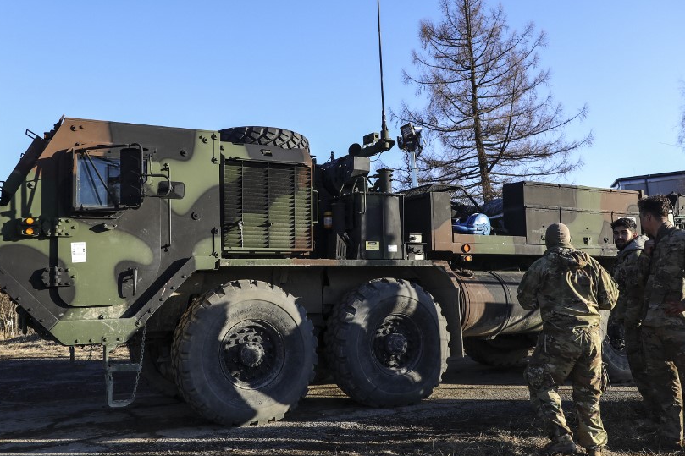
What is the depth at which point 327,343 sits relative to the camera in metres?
6.87

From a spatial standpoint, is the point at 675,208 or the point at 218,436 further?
the point at 675,208

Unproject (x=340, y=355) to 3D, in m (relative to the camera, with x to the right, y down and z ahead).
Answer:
(-0.02, 1.34, 6.63)

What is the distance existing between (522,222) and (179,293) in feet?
15.1

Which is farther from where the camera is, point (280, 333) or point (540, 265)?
point (280, 333)

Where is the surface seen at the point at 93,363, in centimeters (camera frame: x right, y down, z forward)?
(-457, 248, 1155)

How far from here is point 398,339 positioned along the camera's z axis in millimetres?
6898

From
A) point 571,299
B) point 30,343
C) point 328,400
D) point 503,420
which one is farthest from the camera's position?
point 30,343

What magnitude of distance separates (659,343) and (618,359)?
3655 mm

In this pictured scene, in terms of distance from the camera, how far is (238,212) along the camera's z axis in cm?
652

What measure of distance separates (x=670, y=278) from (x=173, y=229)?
4.42m

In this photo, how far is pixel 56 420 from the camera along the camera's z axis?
21.1ft

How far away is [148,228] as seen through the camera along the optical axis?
609cm

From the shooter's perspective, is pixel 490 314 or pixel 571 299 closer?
pixel 571 299

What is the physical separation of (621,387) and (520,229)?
2.33 meters

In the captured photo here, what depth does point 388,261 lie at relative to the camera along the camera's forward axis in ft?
23.5

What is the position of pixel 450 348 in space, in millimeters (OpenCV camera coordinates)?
(1247, 1395, 7323)

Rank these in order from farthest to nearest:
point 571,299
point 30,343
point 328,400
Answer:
point 30,343, point 328,400, point 571,299

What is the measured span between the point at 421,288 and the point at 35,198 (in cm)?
413

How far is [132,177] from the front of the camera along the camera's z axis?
5829 millimetres

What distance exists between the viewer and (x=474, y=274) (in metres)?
8.06

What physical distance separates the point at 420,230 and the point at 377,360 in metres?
1.79

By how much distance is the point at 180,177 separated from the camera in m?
6.27
